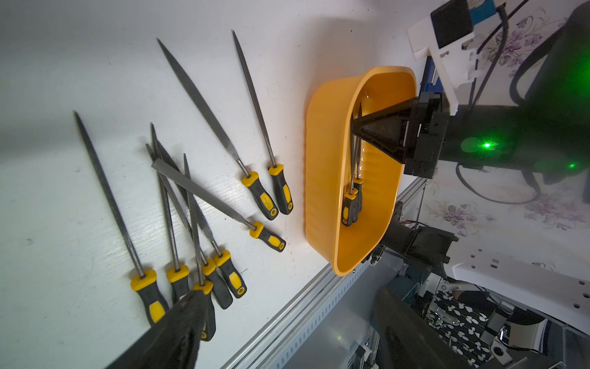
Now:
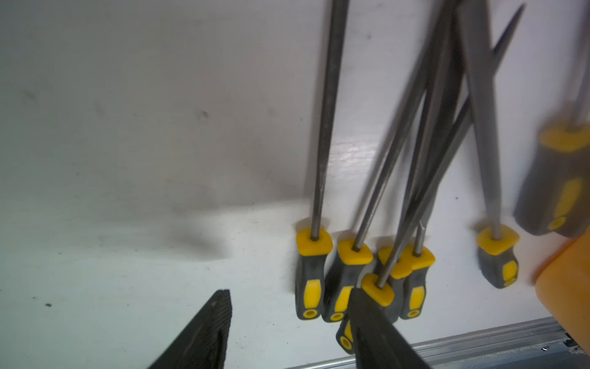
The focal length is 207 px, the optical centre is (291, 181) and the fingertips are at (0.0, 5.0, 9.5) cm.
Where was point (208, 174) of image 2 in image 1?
[42, 272]
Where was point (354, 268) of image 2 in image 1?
[180, 282]
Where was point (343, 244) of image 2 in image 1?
[169, 272]
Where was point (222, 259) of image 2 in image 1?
[73, 328]
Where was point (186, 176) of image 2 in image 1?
[22, 281]
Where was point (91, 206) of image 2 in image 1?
out of view
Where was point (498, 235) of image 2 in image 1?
[253, 227]
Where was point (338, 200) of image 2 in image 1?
[152, 248]
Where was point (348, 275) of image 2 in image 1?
[179, 288]
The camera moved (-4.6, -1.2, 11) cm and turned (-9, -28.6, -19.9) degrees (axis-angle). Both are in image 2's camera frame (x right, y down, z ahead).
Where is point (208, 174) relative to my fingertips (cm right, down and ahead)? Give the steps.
In image 1: (42, 272)
Lens distortion: small
Without the rotation = (42, 272) rotated by (9, 28.6, 19.9) degrees = (205, 168)
Parallax in y = 168 − 174 = -6 px, too small to triangulate
Depth by eye ≈ 7.9 cm
Right of the camera = (x − centre x) × depth ÷ focal length = (208 − 291) × 7.9 ÷ 207 = -3.2 cm
Down from the camera = (y − centre y) × depth ÷ focal length = (174 − 181) × 7.9 ÷ 207 = -0.3 cm
Offset = (right, down, depth) − fingertips = (-3.2, -0.3, 7.9) − (0.0, 5.0, 9.5) = (-3.2, -5.3, -1.6) cm
Between the fingers? no
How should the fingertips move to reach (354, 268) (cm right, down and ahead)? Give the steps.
In image 1: (180, 282)
Lens distortion: small
Without the rotation = (180, 282) rotated by (9, 28.6, 19.9) degrees = (276, 214)
Parallax in x = 276 − 354 = -78 px
Pixels from centre = 276 − 291 = -15 px
Depth = (focal length × move right − pixels from centre × move ahead) ÷ parallax = (207 × (-4.6) − (-15) × 11) ÷ (-78) = (-952.2 − (-165)) ÷ (-78) = -787.2 ÷ (-78) = 10.1 cm
Right of the camera ≈ 3.1 cm
Down from the camera ≈ 4.0 cm
Offset = (right, down, depth) − fingertips = (3.1, 4.0, 10.1) − (0.0, 5.0, 9.5) = (3.1, -1.0, 0.6) cm
Between the fingers? maybe
